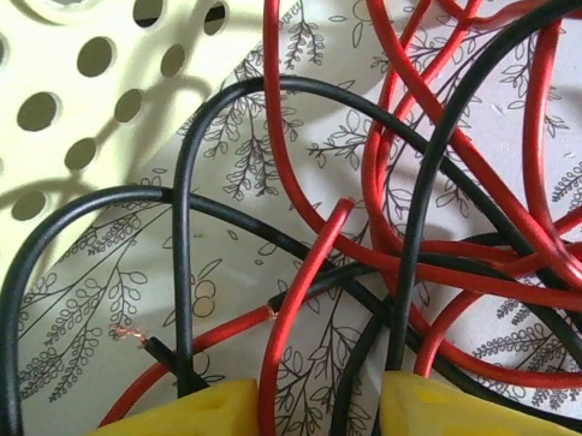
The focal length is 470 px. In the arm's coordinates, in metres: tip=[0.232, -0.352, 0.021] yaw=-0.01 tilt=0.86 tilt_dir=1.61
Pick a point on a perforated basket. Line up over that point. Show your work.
Perforated basket: pixel (51, 99)
Spot straight below the gripper: (321, 401)
Gap right in the picture ≈ -0.045 m
Gap up in the picture ≈ 0.050 m
Picture right, in the arm's axes = (cos(yaw), sin(yaw)) = (cos(-0.01), sin(-0.01)) = (1.000, -0.010)
Picture up, in the arm's axes = (-sin(yaw), cos(yaw)) = (0.010, 1.000)
Move = gap right × picture right + gap up × picture up = -0.045 × (1.000, -0.010) + 0.050 × (0.010, 1.000) = (-0.044, 0.050) m
Target = tip + move = (0.232, -0.352) + (-0.044, 0.050) = (0.188, -0.302) m
Distance to move = √((-0.044)² + 0.050²) = 0.067 m
Lined up before moving (within 0.02 m)? 0.067 ≥ 0.02, so no
